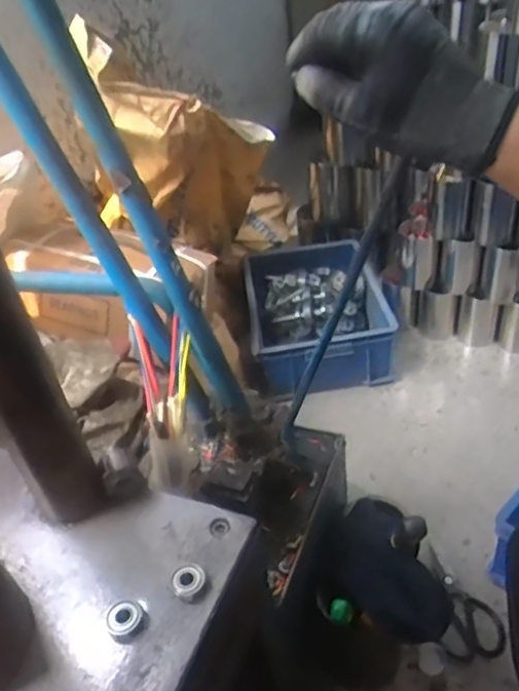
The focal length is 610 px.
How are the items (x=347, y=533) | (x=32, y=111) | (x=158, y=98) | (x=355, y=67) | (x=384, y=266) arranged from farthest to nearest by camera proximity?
(x=384, y=266) > (x=158, y=98) > (x=347, y=533) > (x=32, y=111) > (x=355, y=67)

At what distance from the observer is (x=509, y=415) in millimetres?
1200

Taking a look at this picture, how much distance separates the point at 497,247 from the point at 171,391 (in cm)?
82.8

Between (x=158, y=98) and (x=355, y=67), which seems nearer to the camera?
(x=355, y=67)

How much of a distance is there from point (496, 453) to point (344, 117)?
2.974 ft

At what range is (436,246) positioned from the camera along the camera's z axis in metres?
1.309

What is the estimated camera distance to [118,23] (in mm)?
1469

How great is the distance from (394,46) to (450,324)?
1.077m

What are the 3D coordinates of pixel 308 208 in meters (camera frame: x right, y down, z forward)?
(0.134, -0.368, 1.662)

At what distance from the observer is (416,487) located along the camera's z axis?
1.113 metres

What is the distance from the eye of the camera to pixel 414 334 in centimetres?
143.7

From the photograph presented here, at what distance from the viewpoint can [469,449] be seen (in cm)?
115.9

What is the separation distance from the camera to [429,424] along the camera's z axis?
121.5 centimetres

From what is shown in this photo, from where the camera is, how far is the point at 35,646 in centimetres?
50.1

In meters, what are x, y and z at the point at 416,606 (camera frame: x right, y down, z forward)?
(0.192, 0.318, 0.731)

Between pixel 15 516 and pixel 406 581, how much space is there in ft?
1.522

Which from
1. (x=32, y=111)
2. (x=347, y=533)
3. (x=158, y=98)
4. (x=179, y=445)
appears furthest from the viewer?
(x=158, y=98)

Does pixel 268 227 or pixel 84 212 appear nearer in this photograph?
pixel 84 212

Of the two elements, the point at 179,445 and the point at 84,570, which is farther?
the point at 179,445

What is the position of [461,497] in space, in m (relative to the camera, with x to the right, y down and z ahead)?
(0.366, 0.275, 1.088)

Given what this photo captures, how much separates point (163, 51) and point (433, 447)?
1.227m

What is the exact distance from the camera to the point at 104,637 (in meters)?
0.499

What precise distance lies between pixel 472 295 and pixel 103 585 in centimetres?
105.7
